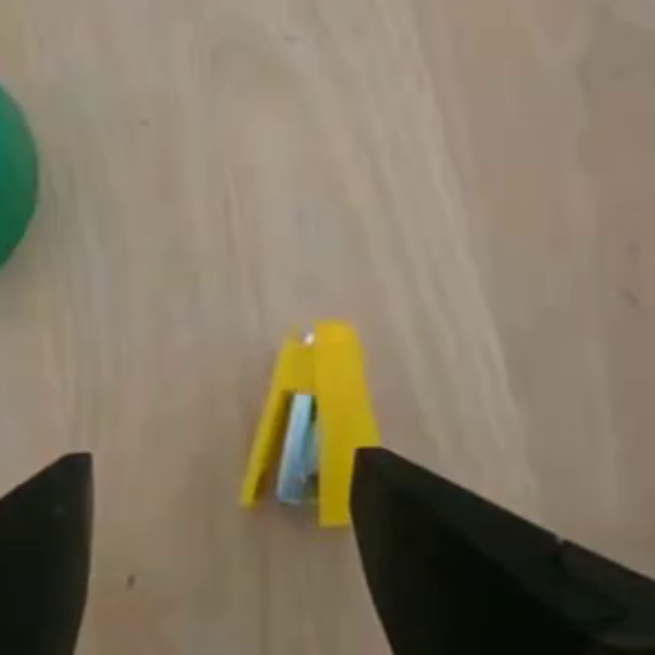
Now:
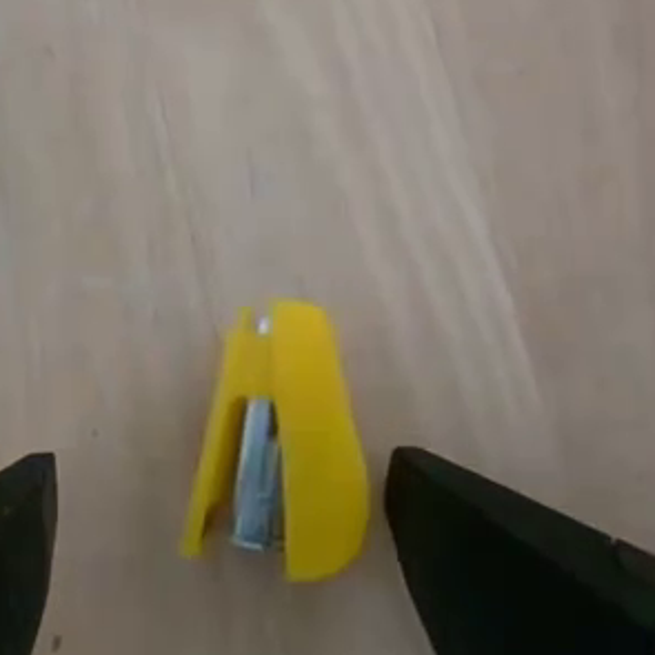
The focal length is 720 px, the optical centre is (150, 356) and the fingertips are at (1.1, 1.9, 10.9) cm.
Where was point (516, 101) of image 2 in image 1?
[504, 182]
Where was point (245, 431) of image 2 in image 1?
[291, 418]
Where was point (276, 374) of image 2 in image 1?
[317, 375]
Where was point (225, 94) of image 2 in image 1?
[281, 164]
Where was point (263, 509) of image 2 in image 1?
[302, 475]
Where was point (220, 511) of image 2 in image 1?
[270, 476]
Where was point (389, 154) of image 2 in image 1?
[406, 216]
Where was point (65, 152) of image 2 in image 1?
[153, 199]
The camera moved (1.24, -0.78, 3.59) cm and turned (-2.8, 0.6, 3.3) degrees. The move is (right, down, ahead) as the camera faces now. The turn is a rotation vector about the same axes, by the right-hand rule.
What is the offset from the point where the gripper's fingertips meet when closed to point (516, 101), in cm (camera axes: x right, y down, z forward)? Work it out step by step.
In image 1: (504, 182)
Lens distortion: small
With the camera's turn undone = (504, 182) rotated by (2.8, -0.6, -3.3) degrees = (488, 125)
Parallax in x = 488 - 516 = -28 px
Pixels from centre = 488 - 150 = 338 px
Depth = (focal length * move right - pixels from centre * move ahead) / parallax = (720 * 1.24 - 338 * 3.59) / (-28) = (892.8 - 1213.42) / (-28) = -320.62 / (-28) = 11.5 cm
Right of the camera = (x - centre x) * depth / focal length = (516 - 150) * 11.5 / 720 = 5.8 cm
Down from the camera = (y - centre y) * depth / focal length = (101 - 356) * 11.5 / 720 = -4.1 cm
Offset = (right, down, depth) - fingertips = (5.8, -4.1, 11.5) - (1.1, 1.9, 10.9) = (4.7, -6.0, 0.6) cm
Would the fingertips close on that exact spot? no
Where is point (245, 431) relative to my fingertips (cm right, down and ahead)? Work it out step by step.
In image 1: (291, 418)
Lens distortion: small
With the camera's turn undone = (291, 418) rotated by (2.8, -0.6, -3.3) degrees = (285, 375)
Parallax in y = 375 - 431 = -56 px
Pixels from centre = 375 - 356 = 19 px
Depth = (focal length * move down - pixels from centre * move ahead) / parallax = (720 * (-0.78) - 19 * 3.59) / (-56) = (-561.6 - 68.21) / (-56) = -629.81 / (-56) = 11.2 cm
Right of the camera = (x - centre x) * depth / focal length = (245 - 150) * 11.2 / 720 = 1.5 cm
Down from the camera = (y - centre y) * depth / focal length = (431 - 356) * 11.2 / 720 = 1.2 cm
Offset = (right, down, depth) - fingertips = (1.5, 1.2, 11.2) - (1.1, 1.9, 10.9) = (0.4, -0.7, 0.3) cm
Would the fingertips close on that exact spot? maybe
